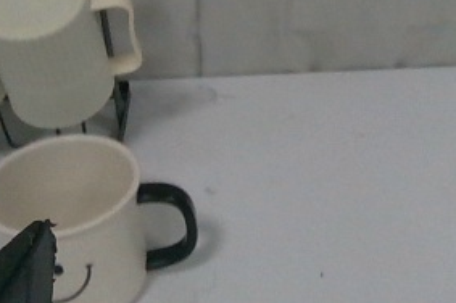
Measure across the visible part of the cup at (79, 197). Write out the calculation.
True size ≈ 11.5 cm
Edge pixels: (41, 140), (140, 289)
Size in the image = √((140 − 41)² + (289 − 140)²) = 179 px
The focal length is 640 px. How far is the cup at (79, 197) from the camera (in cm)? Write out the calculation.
Depth = focal length × true size ÷ size in the image = 640 × 11.5 ÷ 179 = 41.1 cm
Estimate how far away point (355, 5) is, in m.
0.603
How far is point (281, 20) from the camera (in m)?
0.611
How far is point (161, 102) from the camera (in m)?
0.618
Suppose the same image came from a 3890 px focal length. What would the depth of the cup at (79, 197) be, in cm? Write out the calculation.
Depth = focal length × true size ÷ size in the image = 3890 × 11.5 ÷ 179 = 249.9 cm
